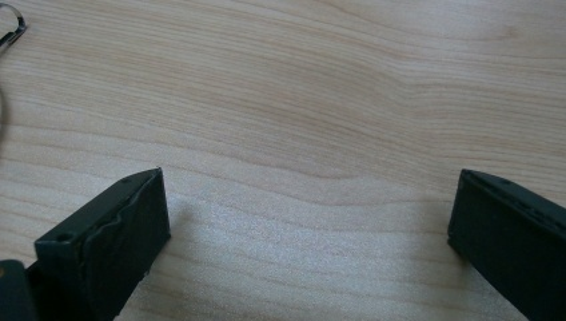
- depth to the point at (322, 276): 9 centimeters.
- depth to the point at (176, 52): 13 centimeters.
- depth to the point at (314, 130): 12 centimeters.
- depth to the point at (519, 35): 14 centimeters.
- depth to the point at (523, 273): 6 centimeters.
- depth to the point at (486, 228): 7 centimeters.
